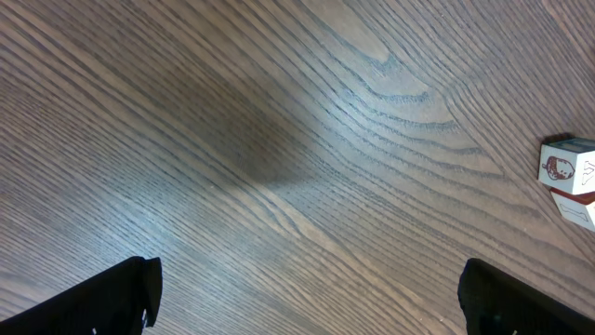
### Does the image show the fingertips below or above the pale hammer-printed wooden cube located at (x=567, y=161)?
below

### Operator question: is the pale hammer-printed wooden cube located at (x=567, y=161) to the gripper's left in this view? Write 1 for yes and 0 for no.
0

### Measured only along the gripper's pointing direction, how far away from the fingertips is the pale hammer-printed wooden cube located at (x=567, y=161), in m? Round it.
0.12 m

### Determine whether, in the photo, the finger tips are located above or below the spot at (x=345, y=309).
above

